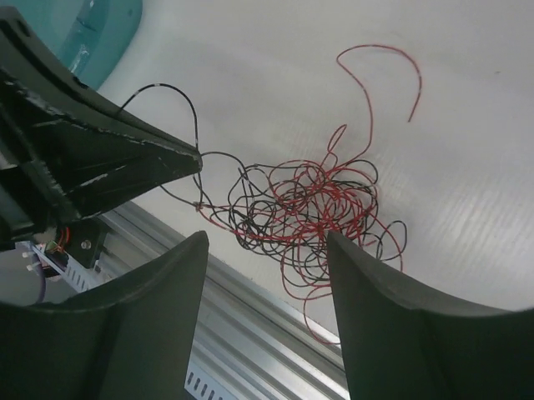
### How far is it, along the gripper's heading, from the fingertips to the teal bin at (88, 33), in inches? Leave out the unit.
10.3

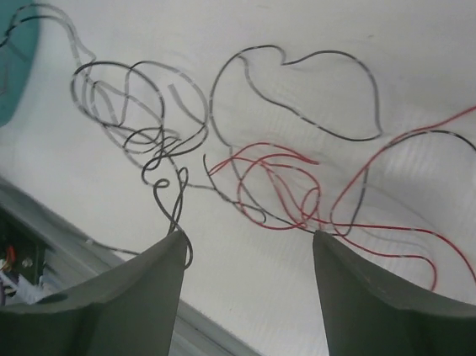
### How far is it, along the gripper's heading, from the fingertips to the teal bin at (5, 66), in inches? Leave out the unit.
11.5

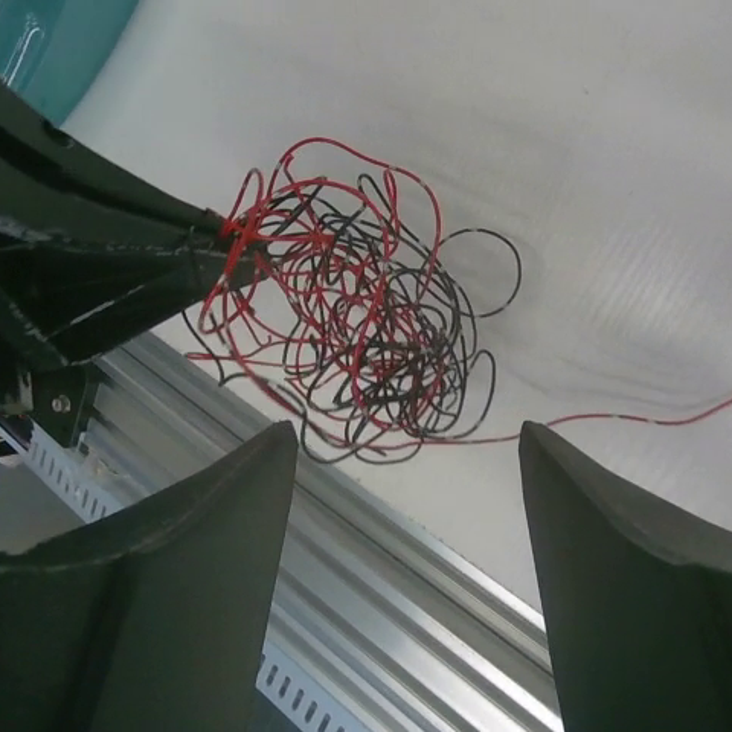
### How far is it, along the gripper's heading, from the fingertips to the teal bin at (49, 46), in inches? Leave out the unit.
10.5

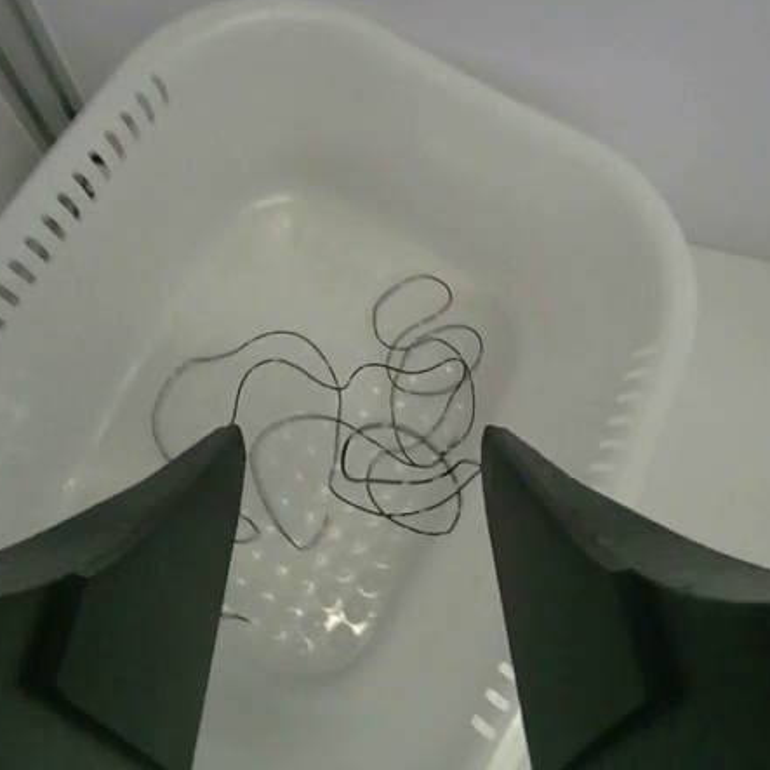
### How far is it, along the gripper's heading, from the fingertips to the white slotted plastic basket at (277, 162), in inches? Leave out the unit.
11.4

